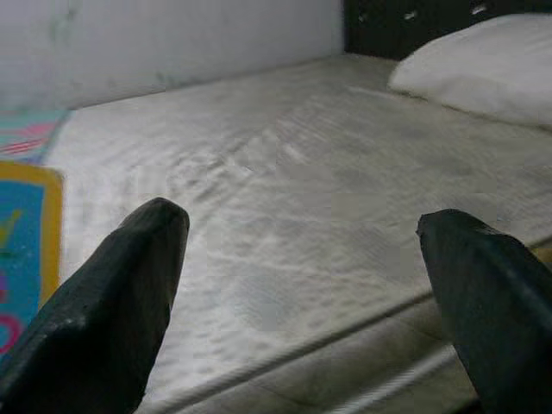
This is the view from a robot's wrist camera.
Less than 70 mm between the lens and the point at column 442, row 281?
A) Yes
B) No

B)

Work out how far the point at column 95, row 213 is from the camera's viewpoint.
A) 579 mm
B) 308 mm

A)

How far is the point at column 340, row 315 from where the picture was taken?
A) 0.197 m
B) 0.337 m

B)

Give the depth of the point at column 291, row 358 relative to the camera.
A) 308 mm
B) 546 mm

A)

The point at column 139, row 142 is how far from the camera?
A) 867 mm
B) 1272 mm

A)

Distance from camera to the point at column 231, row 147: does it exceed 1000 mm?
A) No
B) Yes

A)

